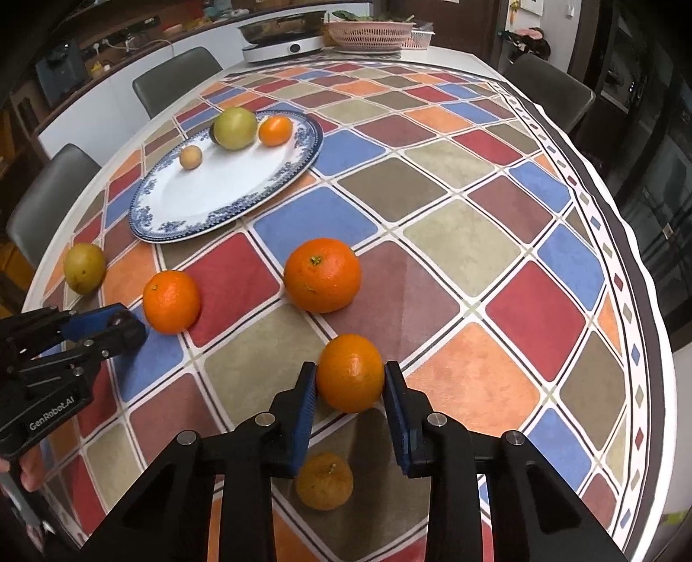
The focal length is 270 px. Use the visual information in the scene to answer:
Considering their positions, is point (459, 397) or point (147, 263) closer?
point (459, 397)

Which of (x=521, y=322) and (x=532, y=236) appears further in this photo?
(x=532, y=236)

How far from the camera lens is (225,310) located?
0.15 m

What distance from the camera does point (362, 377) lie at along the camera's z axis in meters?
0.10

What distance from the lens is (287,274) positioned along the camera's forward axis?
0.14 m

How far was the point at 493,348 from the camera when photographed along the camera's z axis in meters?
0.14

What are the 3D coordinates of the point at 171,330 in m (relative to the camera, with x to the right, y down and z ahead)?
(-0.105, 0.019, 0.132)

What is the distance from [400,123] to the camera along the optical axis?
0.830 ft

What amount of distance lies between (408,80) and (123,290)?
51.4 centimetres

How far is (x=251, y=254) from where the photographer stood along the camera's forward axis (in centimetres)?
17.2

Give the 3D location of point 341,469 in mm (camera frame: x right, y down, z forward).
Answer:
(-4, 73, 96)

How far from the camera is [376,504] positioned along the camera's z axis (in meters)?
0.10

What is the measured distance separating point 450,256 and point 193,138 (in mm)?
333

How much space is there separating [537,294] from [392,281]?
10.4cm

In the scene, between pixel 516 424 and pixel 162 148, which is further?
pixel 162 148

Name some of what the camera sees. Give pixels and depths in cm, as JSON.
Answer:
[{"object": "dull yellow-brown fruit", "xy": [325, 480], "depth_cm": 9.0}]

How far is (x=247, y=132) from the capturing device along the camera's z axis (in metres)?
0.22

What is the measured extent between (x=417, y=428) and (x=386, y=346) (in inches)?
2.63
